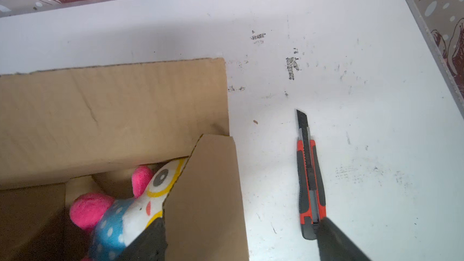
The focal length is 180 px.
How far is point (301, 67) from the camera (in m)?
0.36
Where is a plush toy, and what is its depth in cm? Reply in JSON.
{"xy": [115, 220], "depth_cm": 19.8}
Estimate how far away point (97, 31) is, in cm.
37.6
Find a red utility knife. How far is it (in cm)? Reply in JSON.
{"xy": [312, 196], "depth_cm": 29.1}
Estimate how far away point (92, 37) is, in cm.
37.2
